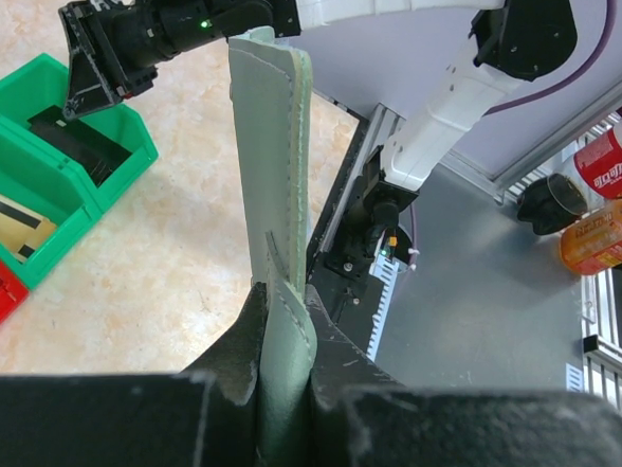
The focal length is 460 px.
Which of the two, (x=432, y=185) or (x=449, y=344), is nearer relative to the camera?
(x=449, y=344)

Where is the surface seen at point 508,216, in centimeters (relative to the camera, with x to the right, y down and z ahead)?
(39.0, -3.3, 92.5)

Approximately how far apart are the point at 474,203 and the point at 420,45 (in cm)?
31.1

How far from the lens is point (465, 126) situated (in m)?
0.52

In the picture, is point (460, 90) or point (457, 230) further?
point (457, 230)

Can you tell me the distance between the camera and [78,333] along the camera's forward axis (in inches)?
19.23

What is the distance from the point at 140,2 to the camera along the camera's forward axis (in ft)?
1.42

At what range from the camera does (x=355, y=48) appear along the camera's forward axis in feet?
2.78

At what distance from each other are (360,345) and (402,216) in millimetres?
261

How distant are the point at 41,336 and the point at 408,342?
1.562ft

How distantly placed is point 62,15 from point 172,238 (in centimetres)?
27.9

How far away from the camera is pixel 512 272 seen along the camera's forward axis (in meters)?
0.84

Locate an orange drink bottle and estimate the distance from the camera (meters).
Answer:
[614,236], 0.827 meters

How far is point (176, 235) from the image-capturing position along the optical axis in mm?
596

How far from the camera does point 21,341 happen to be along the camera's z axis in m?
0.46

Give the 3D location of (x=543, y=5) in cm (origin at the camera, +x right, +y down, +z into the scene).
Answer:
(19.0, -18.7, 38.4)

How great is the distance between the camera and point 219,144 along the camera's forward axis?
2.303 ft

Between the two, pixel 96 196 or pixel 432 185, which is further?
pixel 432 185
